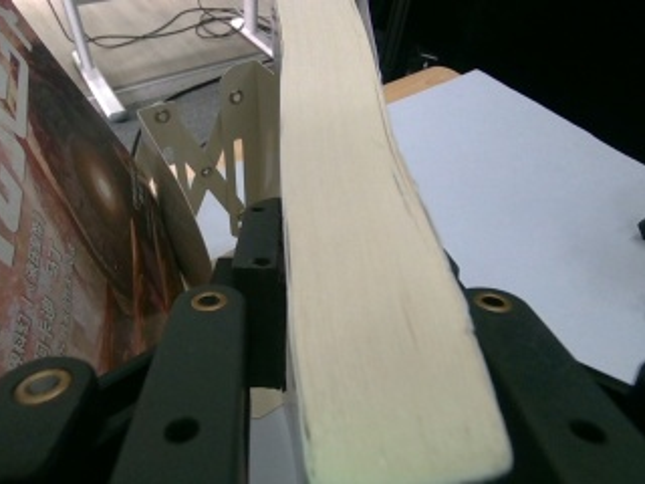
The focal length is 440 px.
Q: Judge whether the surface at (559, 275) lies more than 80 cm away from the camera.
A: no
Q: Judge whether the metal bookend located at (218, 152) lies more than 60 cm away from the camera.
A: no
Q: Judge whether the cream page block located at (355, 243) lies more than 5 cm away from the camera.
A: yes
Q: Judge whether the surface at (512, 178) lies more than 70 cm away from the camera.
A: no
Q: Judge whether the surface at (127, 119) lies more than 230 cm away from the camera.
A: no
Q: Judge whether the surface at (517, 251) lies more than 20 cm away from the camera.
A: yes
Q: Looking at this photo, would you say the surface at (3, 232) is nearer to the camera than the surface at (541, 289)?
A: yes
